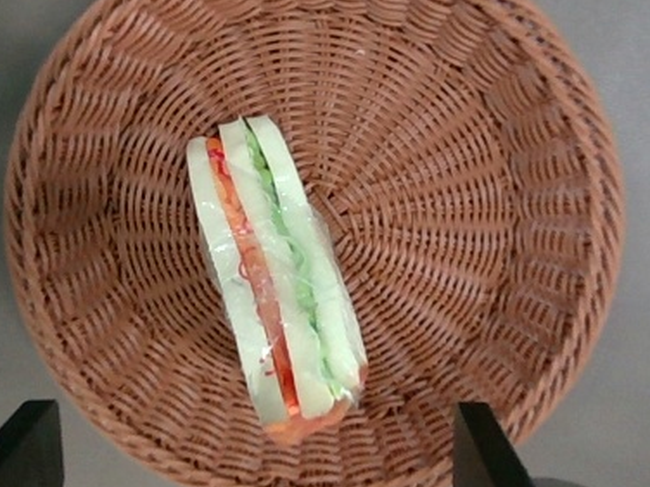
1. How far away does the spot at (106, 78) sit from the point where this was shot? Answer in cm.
31.5 centimetres
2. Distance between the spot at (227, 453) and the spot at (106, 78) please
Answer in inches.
8.0 inches
